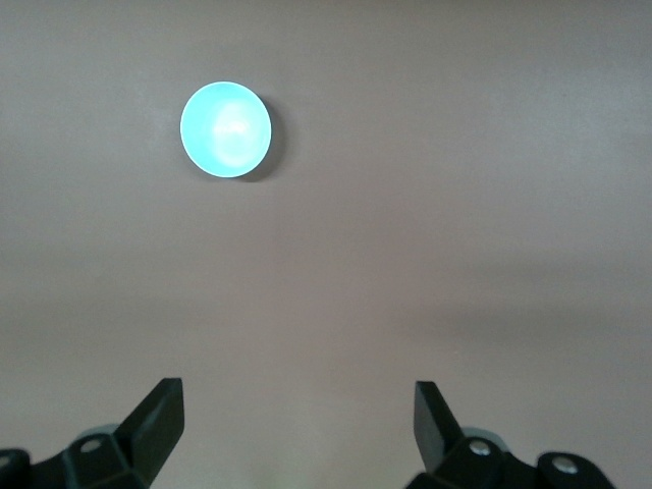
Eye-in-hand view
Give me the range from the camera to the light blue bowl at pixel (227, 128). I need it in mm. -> Estimated at 547 millimeters.
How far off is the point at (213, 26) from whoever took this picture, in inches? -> Its depth is about 20.8 inches.
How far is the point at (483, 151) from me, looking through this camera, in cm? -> About 53.7 centimeters from the camera.
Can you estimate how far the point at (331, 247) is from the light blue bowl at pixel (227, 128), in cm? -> The distance is about 22.1 centimeters.
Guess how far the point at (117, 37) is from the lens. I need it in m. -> I'd say 0.537 meters.
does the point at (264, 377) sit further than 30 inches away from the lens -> no
